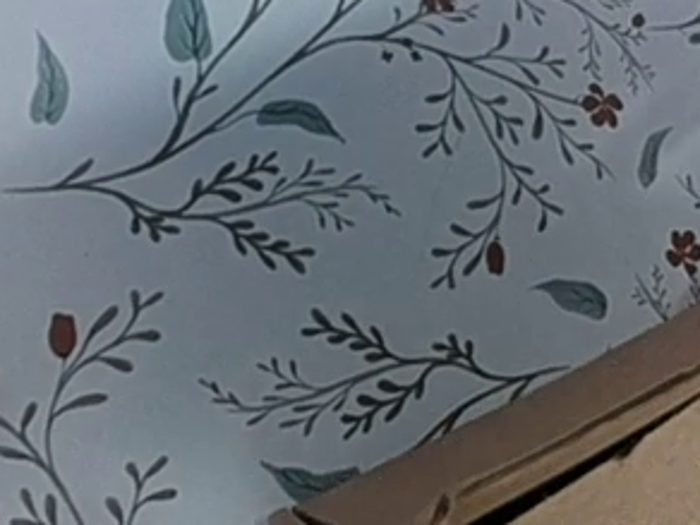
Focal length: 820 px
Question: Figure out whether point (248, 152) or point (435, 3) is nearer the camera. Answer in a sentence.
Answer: Of point (435, 3) and point (248, 152), the one in front from the camera's view is point (248, 152).

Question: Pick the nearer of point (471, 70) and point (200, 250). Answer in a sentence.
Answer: In the comparison between point (471, 70) and point (200, 250), the closer to the camera is point (200, 250).

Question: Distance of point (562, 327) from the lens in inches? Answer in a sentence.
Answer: Relative to the camera, point (562, 327) sits at a depth of 10 inches.

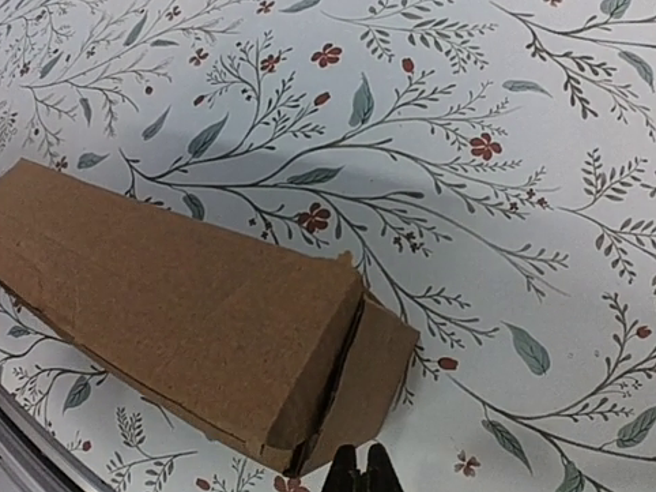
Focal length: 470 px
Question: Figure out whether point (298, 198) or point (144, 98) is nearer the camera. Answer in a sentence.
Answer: Of point (144, 98) and point (298, 198), the one in front from the camera's view is point (298, 198).

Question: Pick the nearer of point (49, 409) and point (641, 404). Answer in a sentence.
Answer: In the comparison between point (49, 409) and point (641, 404), the closer to the camera is point (641, 404).

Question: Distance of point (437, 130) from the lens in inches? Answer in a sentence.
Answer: Relative to the camera, point (437, 130) sits at a depth of 8 inches.

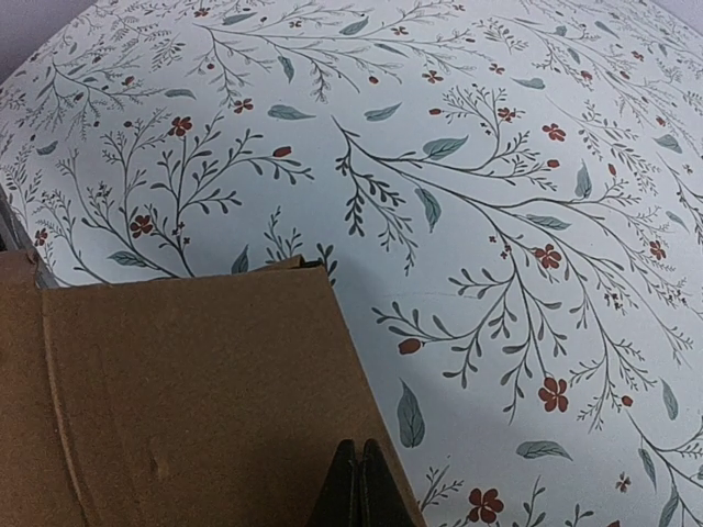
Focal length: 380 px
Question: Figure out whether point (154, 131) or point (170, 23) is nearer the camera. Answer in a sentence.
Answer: Of point (170, 23) and point (154, 131), the one in front from the camera's view is point (154, 131).

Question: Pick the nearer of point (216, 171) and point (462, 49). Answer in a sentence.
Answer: In the comparison between point (216, 171) and point (462, 49), the closer to the camera is point (216, 171).

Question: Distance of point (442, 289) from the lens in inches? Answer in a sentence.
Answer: Relative to the camera, point (442, 289) sits at a depth of 7 inches.

